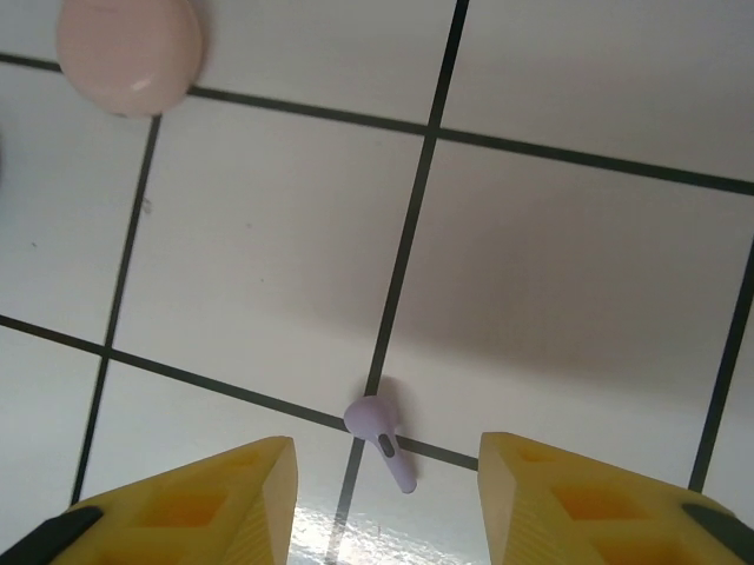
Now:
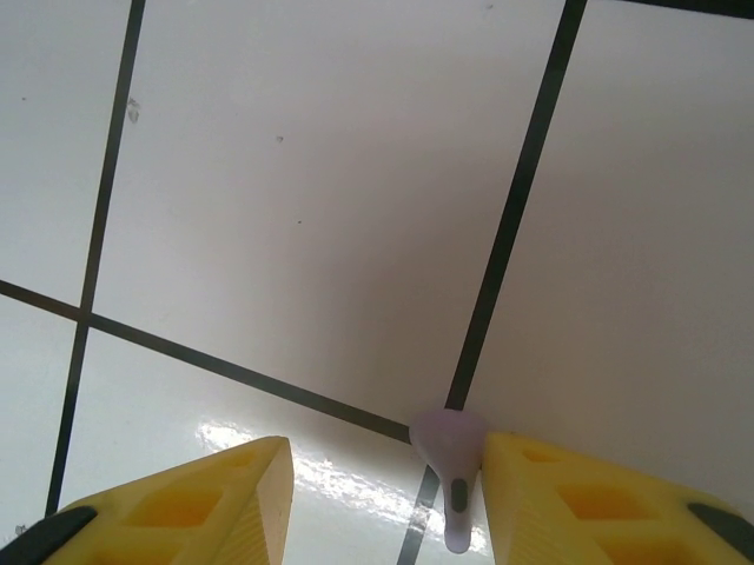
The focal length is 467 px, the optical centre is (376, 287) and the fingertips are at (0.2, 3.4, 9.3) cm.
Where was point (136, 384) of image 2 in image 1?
[145, 401]
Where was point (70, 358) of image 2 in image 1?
[94, 384]
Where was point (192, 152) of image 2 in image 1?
[189, 234]
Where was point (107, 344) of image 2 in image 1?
[124, 372]
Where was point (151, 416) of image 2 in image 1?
[157, 425]
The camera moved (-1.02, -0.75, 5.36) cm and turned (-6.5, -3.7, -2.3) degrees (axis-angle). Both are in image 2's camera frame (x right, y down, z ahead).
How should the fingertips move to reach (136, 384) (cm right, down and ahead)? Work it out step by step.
In image 1: (145, 401)
Lens distortion: small
Without the rotation = (145, 401) rotated by (6.5, 3.7, 2.3) degrees = (182, 335)
Disparity in y = 335 - 384 = -49 px
Pixels from centre = 335 - 287 = 48 px
Depth = (focal length · move down - pixels from centre · move ahead) / disparity = (467 · (-0.75) - 48 · 5.36) / (-49) = (-350.25 - 257.28) / (-49) = -607.53 / (-49) = 12.4 cm
Right of the camera = (x - centre x) · depth / focal length = (136 - 376) · 12.4 / 467 = -6.4 cm
Down from the camera = (y - centre y) · depth / focal length = (384 - 287) · 12.4 / 467 = 2.6 cm
From the fingertips = (right, down, depth) - fingertips = (-6.4, 2.6, 12.4) - (0.2, 3.4, 9.3) = (-6.6, -0.8, 3.1) cm
Between the fingers? no
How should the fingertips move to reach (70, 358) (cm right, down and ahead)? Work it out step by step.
In image 1: (94, 384)
Lens distortion: small
Without the rotation = (94, 384) rotated by (6.5, 3.7, 2.3) degrees = (135, 317)
Disparity in x = 135 - 70 = 65 px
Pixels from centre = 135 - 376 = -241 px
Depth = (focal length · move right - pixels from centre · move ahead) / disparity = (467 · (-1.02) - (-241) · 5.36) / 65 = (-476.34 - (-1291.76)) / 65 = 815.42 / 65 = 12.5 cm
Right of the camera = (x - centre x) · depth / focal length = (70 - 376) · 12.5 / 467 = -8.2 cm
Down from the camera = (y - centre y) · depth / focal length = (358 - 287) · 12.5 / 467 = 1.9 cm
From the fingertips = (right, down, depth) - fingertips = (-8.2, 1.9, 12.5) - (0.2, 3.4, 9.3) = (-8.4, -1.5, 3.2) cm
Between the fingers? no
